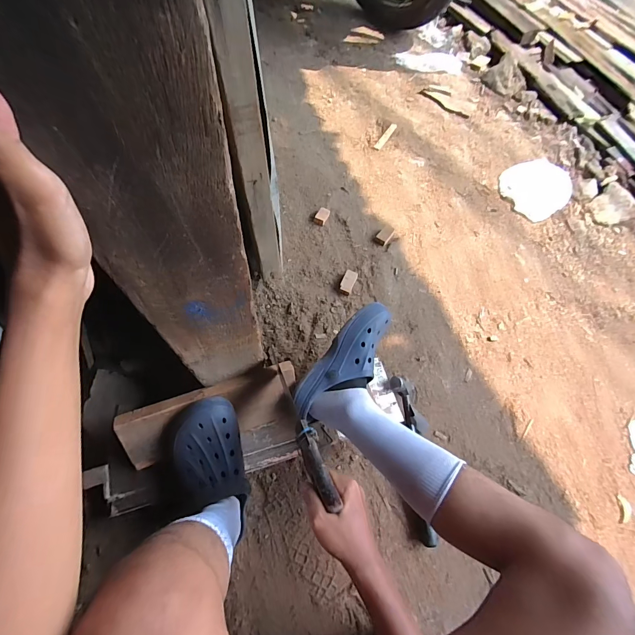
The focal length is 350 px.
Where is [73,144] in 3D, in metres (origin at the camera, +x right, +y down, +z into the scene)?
(-0.129, -0.091, 0.185)

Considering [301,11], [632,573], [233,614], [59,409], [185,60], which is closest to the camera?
[185,60]

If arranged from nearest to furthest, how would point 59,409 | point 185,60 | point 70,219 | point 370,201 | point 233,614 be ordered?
1. point 185,60
2. point 70,219
3. point 59,409
4. point 233,614
5. point 370,201

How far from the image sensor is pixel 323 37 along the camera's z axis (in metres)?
1.432

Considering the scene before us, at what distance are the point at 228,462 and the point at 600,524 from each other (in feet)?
2.475

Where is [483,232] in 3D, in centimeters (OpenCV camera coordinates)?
(48.6, -25.0, 102.9)

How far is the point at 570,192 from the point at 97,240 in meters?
1.353

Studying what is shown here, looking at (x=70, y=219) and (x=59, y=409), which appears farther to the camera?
(x=59, y=409)

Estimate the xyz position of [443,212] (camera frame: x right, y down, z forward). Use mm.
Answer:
(383, -317, 1063)

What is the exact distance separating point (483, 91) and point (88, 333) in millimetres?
1519

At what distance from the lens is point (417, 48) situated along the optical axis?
1.430m

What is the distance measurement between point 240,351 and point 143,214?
306mm

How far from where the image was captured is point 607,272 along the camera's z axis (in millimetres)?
1039

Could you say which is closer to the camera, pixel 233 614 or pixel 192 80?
pixel 192 80

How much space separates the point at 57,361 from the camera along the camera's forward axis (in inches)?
8.46

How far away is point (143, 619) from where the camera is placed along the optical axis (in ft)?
0.654

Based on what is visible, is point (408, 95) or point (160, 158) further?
point (408, 95)

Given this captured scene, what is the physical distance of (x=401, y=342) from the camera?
2.841ft

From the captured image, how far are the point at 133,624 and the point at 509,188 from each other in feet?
4.243

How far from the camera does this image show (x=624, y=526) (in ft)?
2.336

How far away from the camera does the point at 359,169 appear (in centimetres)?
112.3

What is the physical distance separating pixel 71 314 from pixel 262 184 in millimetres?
463

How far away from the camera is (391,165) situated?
1.142 m
